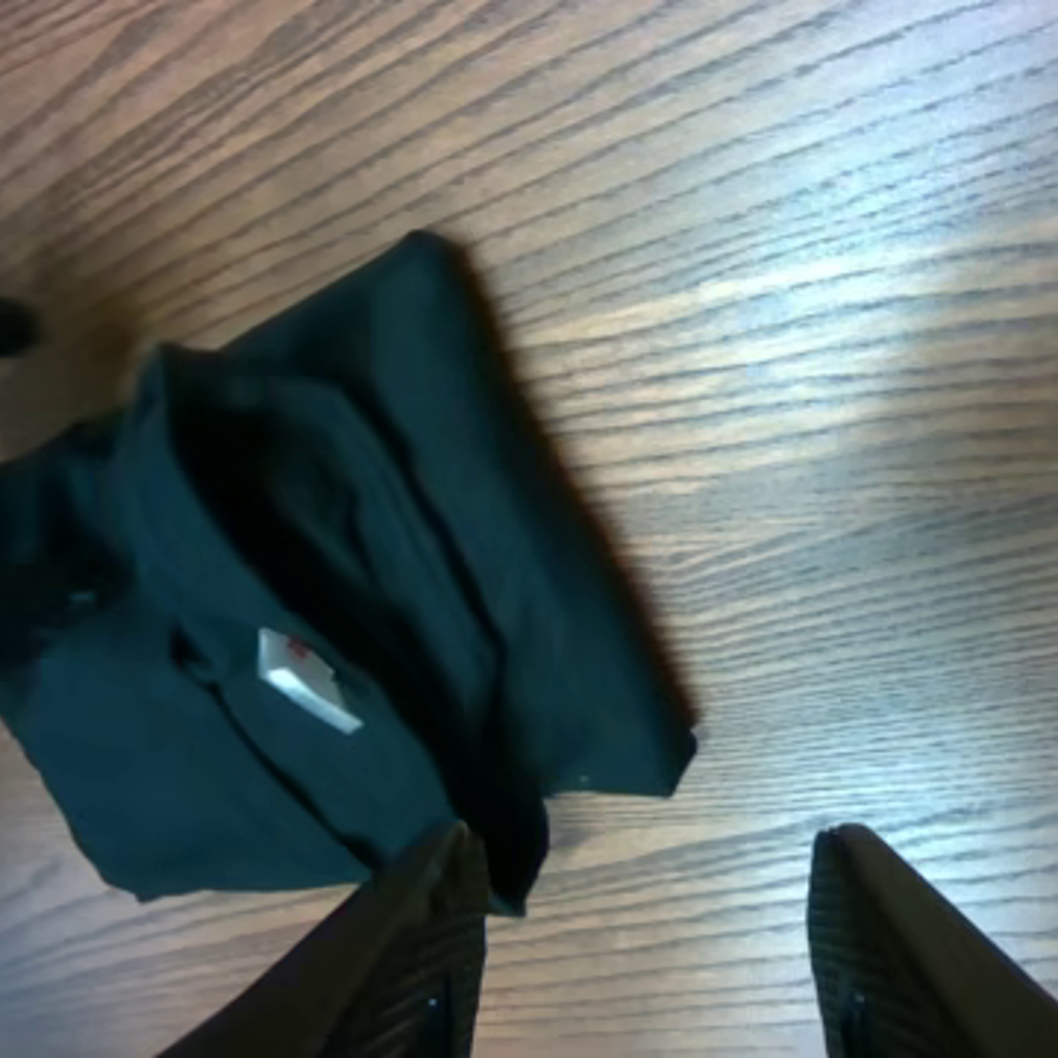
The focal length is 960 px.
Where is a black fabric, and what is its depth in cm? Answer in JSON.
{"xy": [321, 498], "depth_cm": 27.0}
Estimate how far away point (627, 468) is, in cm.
27.9
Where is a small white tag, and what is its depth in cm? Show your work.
Location: (295, 671)
Edges: (260, 642), (359, 721)
Span in the image = sqrt((359 - 260)^2 + (721 - 642)^2) = 127 px
Actual span: about 3.5 cm
Depth = focal length * actual span / span in the image = 960 * 3.5 / 127 = 26.5 cm
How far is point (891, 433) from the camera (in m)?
0.253
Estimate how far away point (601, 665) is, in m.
0.274
